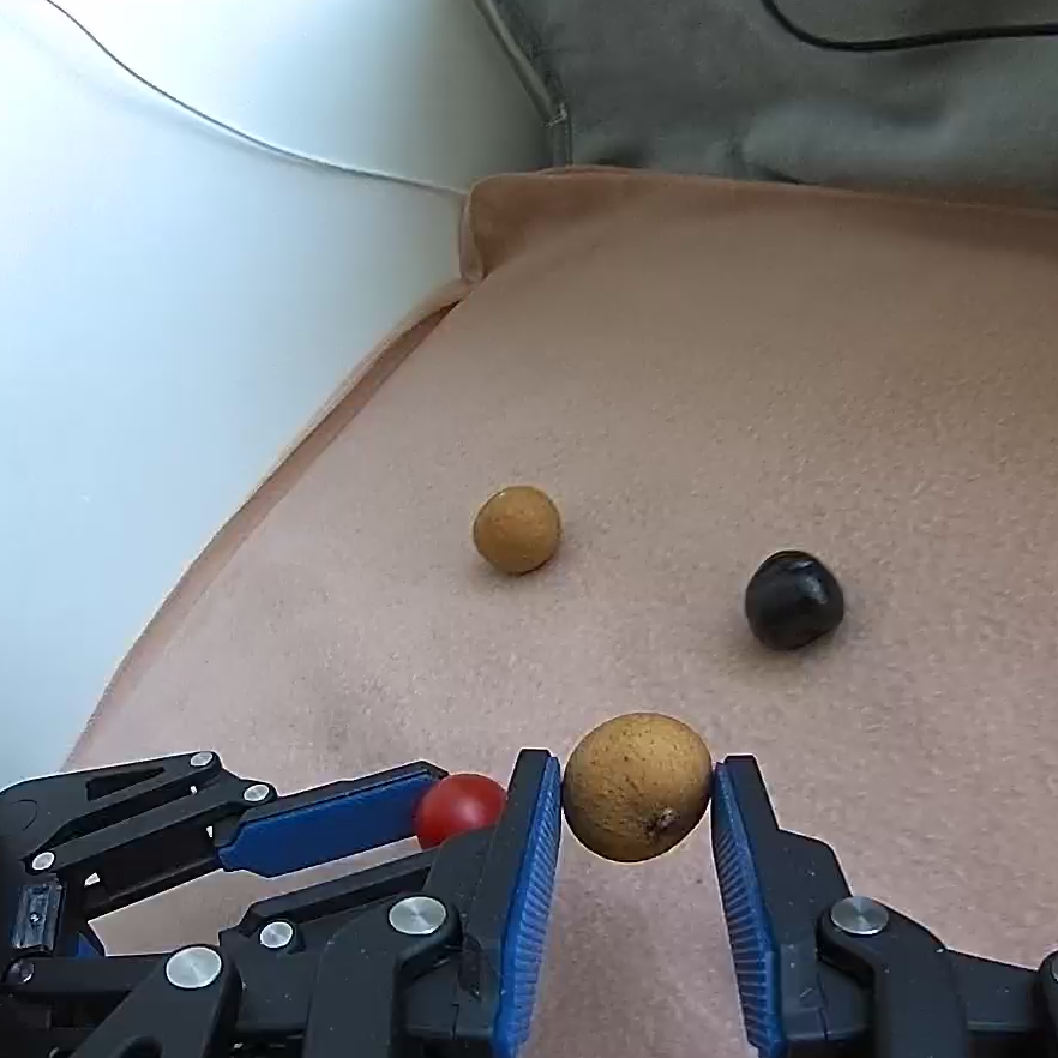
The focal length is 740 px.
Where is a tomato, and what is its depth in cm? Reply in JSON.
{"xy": [462, 805], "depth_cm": 15.6}
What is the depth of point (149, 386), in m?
0.286
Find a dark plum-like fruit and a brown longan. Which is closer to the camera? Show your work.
Dark plum-like fruit: pixel (793, 599), depth: about 17.5 cm
Brown longan: pixel (638, 803), depth: about 11.3 cm
Compare the depths: 11.3 < 17.5
Answer: brown longan
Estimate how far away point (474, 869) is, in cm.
9.1
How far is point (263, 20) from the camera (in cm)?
24.4
